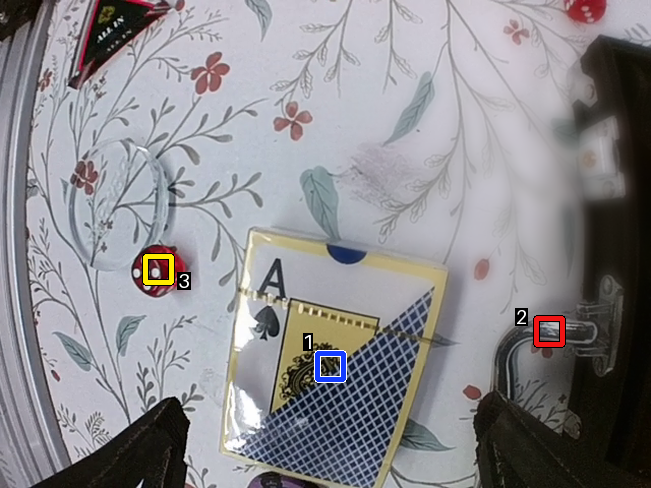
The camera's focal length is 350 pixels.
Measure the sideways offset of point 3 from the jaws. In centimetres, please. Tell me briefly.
Best guess: 6.6 centimeters left.
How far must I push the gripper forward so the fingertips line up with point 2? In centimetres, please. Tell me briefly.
Point 2: 1.3 centimeters.
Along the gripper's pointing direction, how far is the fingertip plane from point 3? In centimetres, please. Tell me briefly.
Approximately 4.3 centimeters.
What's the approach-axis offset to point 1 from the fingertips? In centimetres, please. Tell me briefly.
1.7 centimeters in the pointing direction.
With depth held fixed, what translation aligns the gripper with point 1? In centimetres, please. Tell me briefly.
0.0 centimeters left and 0.5 centimeters up, then it's aligned.
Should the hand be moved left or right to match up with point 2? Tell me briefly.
The answer is right.
